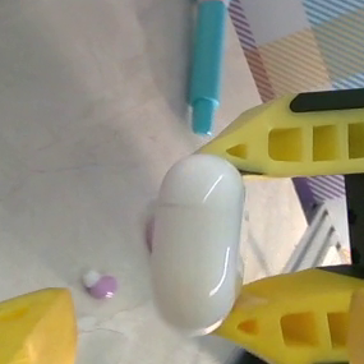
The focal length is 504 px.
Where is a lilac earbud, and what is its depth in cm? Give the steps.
Pixel: (104, 286)
Opposite edges: (82, 281), (115, 290)
Size in pixels = sqrt((115 - 82)^2 + (290 - 281)^2) = 34 px
Physical size ≈ 2.6 cm
Distance from the camera = focal length * physical size / size in pixels = 504 * 2.6 / 34 = 38.5 cm
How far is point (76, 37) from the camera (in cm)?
42.3
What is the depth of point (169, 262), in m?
0.115
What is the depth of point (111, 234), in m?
0.399
